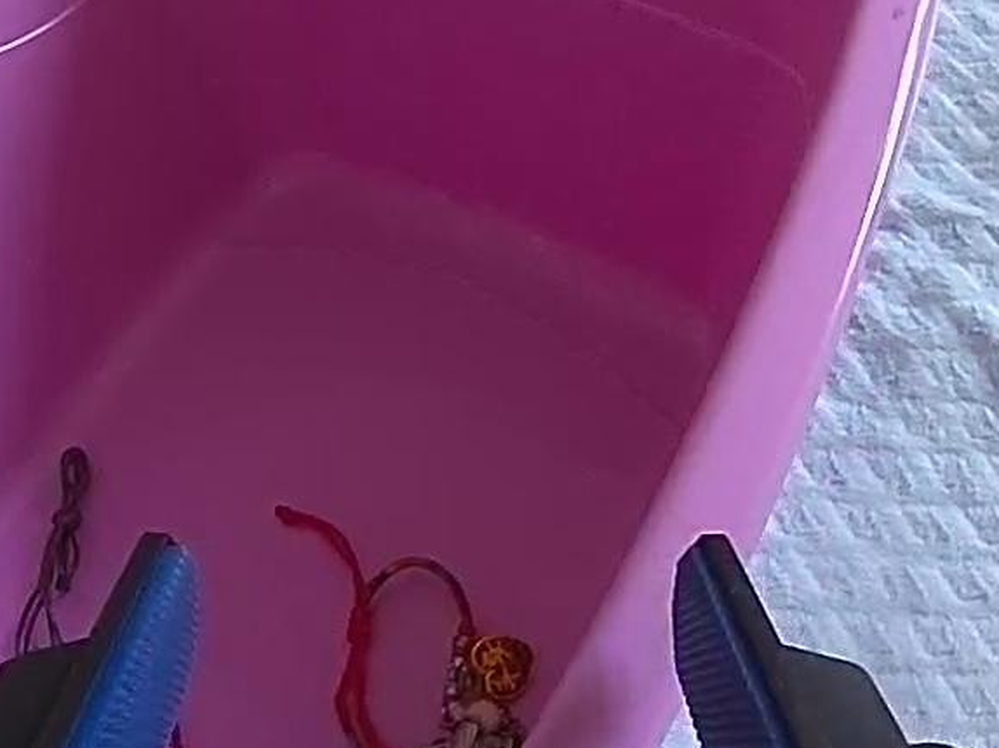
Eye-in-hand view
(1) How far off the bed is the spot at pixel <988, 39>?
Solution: 0.000 meters.
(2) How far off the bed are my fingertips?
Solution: 0.192 meters.
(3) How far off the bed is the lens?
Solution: 0.319 meters.
